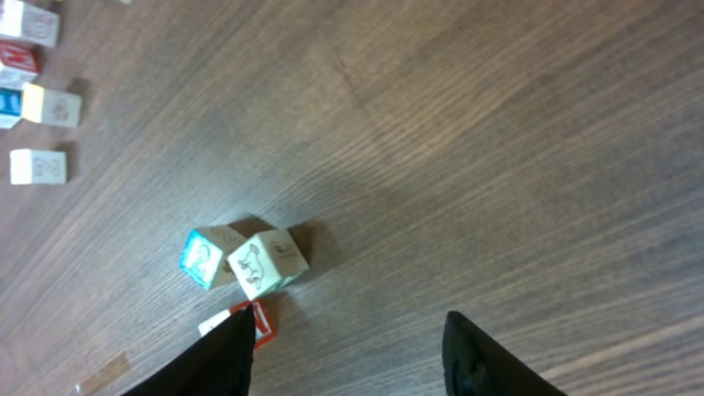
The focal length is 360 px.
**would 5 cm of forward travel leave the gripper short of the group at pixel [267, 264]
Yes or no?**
yes

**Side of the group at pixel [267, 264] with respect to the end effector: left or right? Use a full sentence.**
The side of the gripper that the group at pixel [267, 264] is on is the left.

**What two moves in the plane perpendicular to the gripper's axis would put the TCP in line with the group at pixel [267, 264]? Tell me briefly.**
Go 4.6 cm to the left and 4.6 cm down.

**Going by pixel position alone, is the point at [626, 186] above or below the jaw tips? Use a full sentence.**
In the photo, the point at [626, 186] is above the jaw tips.

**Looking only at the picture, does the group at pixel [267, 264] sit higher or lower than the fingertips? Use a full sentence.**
The group at pixel [267, 264] is higher in the picture.

